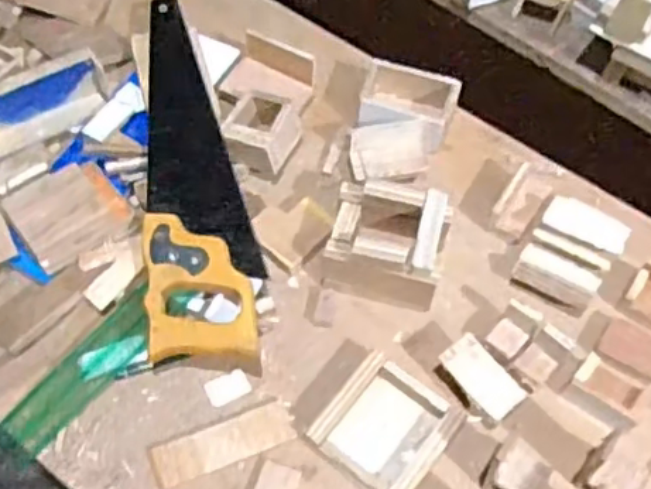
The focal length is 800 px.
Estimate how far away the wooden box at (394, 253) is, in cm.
70.8
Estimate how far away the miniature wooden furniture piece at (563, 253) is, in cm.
72.9
